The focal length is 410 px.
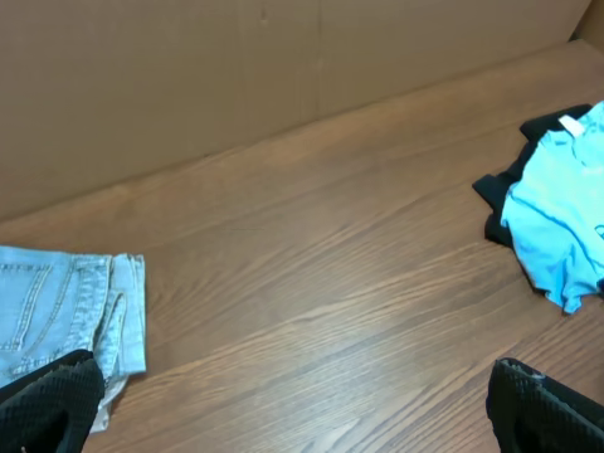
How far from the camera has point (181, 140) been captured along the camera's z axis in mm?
756

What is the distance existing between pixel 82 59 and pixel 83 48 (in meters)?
0.017

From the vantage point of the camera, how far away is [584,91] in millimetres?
903

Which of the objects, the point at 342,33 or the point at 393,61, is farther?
the point at 393,61

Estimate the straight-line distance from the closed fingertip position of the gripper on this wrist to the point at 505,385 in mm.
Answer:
47

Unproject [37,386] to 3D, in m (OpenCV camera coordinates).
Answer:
(-0.048, 0.029, 0.073)

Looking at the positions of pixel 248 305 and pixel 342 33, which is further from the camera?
pixel 342 33

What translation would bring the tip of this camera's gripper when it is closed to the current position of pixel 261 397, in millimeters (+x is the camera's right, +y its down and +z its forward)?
(-54, 200, 463)

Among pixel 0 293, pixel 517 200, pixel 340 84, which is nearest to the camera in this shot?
pixel 0 293

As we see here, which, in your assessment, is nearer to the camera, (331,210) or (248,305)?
(248,305)

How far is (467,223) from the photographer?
0.713 metres

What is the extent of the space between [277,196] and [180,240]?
0.188m

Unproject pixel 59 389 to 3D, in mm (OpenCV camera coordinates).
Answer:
(-48, 32, 79)

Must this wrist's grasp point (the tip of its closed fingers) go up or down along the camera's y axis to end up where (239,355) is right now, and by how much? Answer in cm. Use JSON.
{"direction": "down", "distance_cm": 15.3}

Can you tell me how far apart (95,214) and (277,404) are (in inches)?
18.33

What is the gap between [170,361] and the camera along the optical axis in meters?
0.585

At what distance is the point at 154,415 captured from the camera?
54.6 centimetres

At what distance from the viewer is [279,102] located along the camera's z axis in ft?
2.563

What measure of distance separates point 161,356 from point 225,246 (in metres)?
0.202

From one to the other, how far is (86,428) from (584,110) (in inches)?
40.39

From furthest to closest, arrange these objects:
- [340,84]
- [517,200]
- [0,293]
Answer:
[340,84] > [517,200] > [0,293]

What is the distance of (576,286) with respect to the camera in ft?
2.052

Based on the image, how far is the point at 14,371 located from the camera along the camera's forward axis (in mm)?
486

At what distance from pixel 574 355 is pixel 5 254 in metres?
0.843

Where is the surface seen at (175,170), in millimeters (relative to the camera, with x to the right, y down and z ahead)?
(-245, -108, 788)

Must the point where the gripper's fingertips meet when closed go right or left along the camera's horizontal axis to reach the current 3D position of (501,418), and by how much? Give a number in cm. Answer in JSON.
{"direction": "right", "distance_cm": 4.7}

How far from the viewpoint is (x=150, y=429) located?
1.759ft
